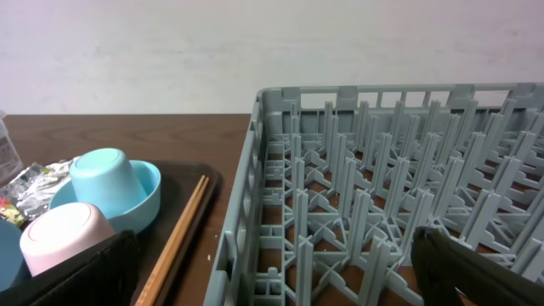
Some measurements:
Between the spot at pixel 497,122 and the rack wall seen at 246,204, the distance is 37.8 cm.
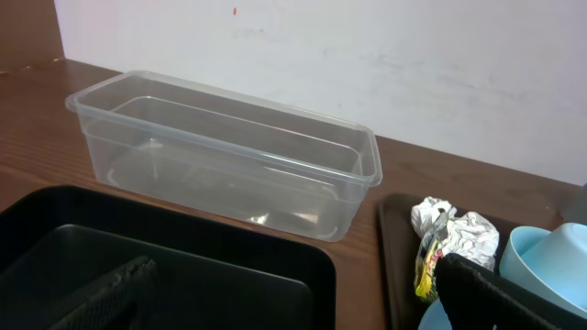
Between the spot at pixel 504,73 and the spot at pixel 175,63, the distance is 60.7 cm.
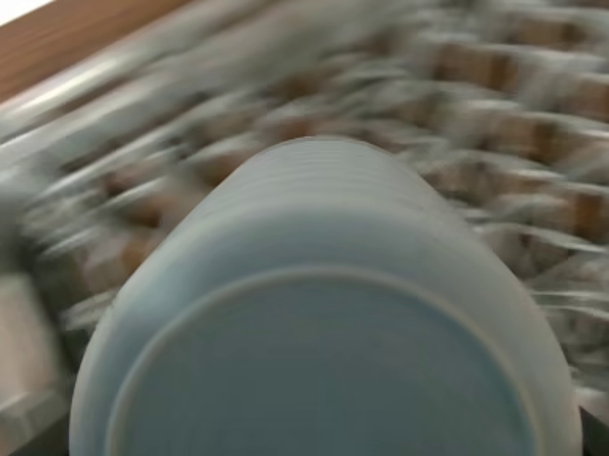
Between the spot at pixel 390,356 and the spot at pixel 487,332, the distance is 1.3 cm.
